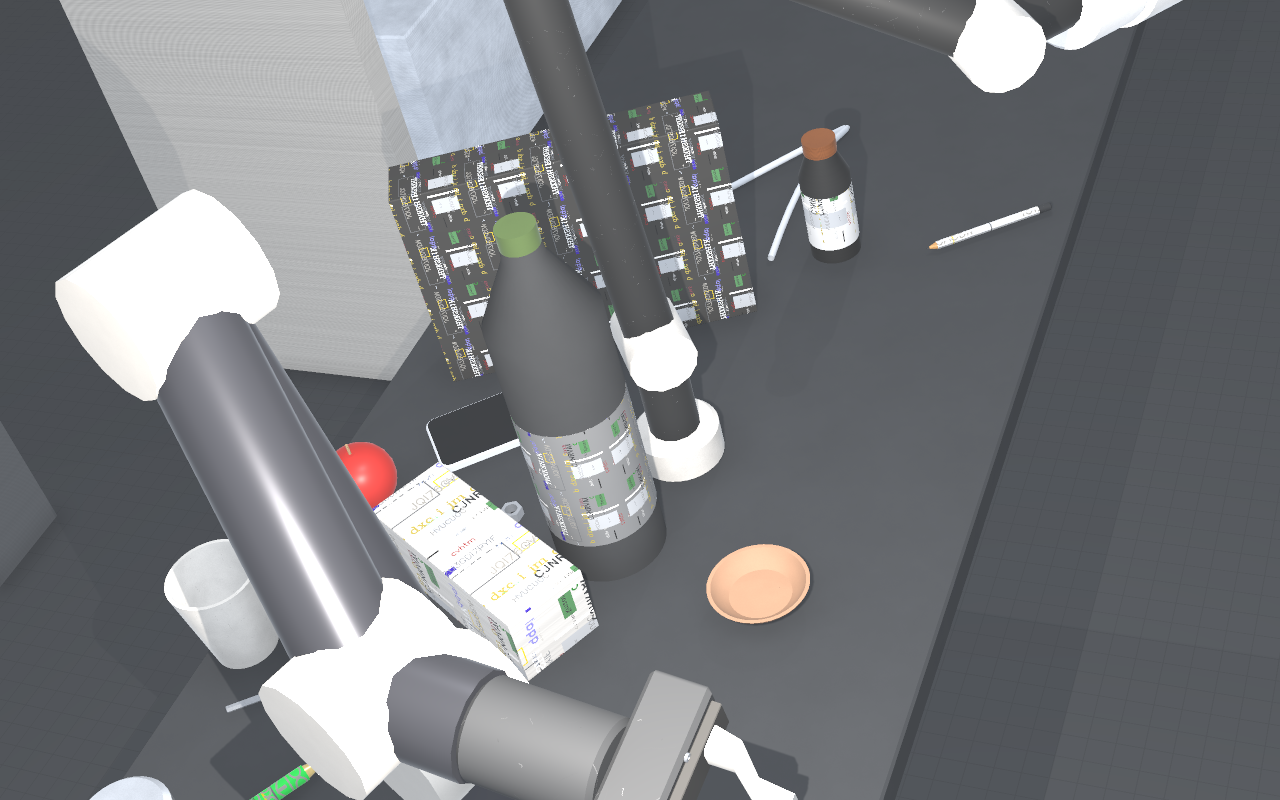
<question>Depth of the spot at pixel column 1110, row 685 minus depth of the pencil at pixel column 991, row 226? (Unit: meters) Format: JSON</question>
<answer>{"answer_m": 0.51}</answer>
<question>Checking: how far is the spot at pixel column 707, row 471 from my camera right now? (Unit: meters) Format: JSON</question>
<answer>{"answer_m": 1.42}</answer>
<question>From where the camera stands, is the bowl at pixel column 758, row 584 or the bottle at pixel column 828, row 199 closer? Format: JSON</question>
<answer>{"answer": "bowl"}</answer>
